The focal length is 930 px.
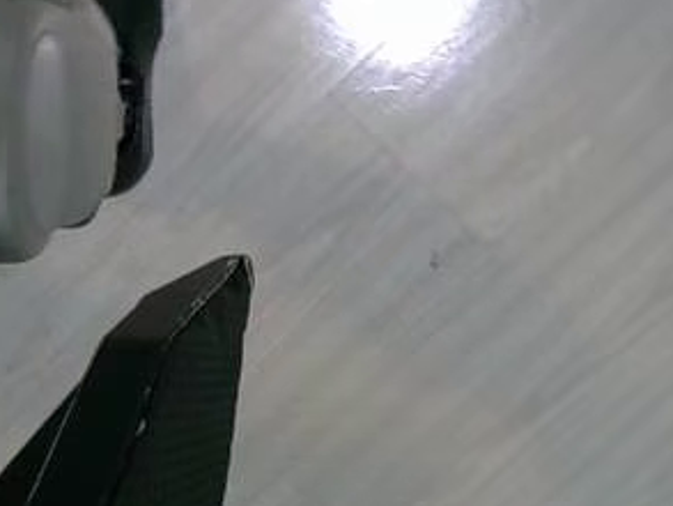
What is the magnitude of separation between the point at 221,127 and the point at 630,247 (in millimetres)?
306

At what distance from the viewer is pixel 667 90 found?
62.8 cm

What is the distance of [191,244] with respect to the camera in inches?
25.82

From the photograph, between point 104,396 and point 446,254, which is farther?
point 446,254

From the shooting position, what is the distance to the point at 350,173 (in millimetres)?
645

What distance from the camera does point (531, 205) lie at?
653 mm

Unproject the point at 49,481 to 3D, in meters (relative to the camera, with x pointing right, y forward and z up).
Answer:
(-0.023, 0.079, -0.018)

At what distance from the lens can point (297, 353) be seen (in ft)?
2.274

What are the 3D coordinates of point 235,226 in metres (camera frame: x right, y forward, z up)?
(-0.069, 0.657, 0.020)

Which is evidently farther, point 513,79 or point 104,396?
point 513,79

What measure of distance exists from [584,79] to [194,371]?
0.575 metres

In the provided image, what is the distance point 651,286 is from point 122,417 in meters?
0.648

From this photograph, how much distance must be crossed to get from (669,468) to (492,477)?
0.479 ft

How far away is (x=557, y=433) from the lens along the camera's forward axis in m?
0.713

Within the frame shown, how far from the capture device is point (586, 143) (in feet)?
2.097

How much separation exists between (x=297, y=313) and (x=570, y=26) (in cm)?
28.1

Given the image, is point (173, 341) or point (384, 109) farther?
point (384, 109)

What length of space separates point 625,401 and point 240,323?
64.8 centimetres

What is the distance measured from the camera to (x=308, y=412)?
70.7cm

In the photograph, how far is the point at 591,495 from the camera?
0.735 metres

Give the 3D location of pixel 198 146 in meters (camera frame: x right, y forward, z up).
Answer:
(-0.091, 0.635, 0.073)
